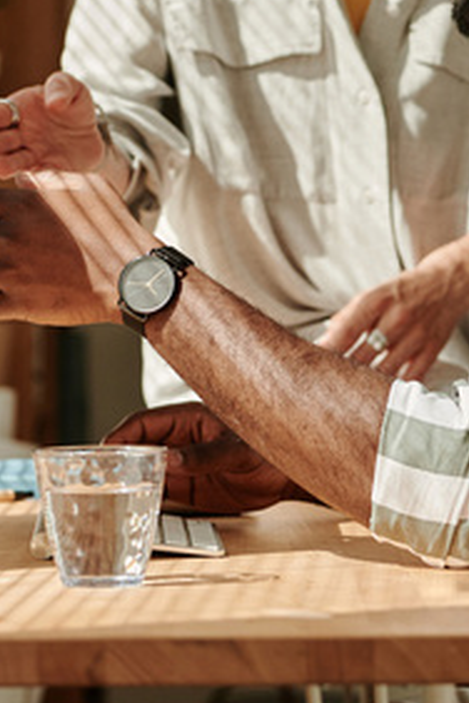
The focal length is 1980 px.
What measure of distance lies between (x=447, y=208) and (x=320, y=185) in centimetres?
15

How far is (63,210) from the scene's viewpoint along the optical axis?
4.76 feet

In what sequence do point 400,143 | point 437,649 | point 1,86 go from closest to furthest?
point 437,649
point 400,143
point 1,86

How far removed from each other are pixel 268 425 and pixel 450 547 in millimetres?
145

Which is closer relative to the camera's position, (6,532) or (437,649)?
(437,649)

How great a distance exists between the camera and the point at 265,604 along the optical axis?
1.18 m

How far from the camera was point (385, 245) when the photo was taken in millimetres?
2322

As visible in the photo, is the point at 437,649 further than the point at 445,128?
No

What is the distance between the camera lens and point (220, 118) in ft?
7.68

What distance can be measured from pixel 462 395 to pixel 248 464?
33 centimetres

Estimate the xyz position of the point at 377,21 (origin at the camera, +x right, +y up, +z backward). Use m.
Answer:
(0.17, 0.40, -2.35)

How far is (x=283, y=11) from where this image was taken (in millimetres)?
2354

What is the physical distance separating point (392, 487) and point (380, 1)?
121cm

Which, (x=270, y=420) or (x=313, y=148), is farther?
(x=313, y=148)

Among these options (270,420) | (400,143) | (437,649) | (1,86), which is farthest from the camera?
(1,86)

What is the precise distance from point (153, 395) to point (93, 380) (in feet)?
3.71

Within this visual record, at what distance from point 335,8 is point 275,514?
0.91 metres

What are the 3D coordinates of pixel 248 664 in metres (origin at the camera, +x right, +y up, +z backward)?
(0.01, -0.17, -1.08)

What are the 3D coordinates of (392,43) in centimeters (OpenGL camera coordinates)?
(19, 37, -234)

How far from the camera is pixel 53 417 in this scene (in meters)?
3.40

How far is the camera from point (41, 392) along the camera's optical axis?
3.34 m

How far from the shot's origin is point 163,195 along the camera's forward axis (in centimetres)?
234

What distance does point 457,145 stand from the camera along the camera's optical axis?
7.70ft
